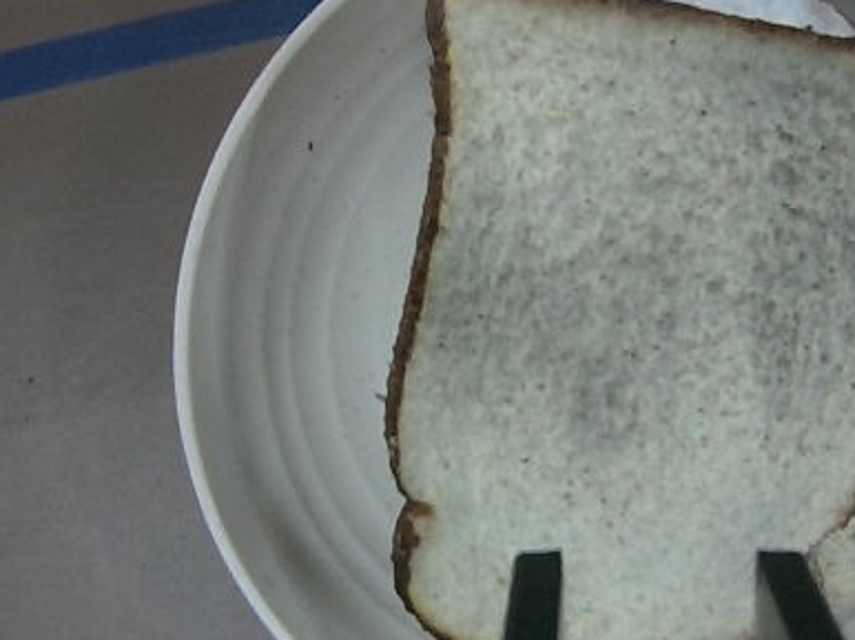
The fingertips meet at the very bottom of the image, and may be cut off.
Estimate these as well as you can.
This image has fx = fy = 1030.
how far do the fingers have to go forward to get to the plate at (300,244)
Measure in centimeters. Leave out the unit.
6
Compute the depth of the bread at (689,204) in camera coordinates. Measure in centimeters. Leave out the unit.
19
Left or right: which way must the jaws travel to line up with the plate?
left
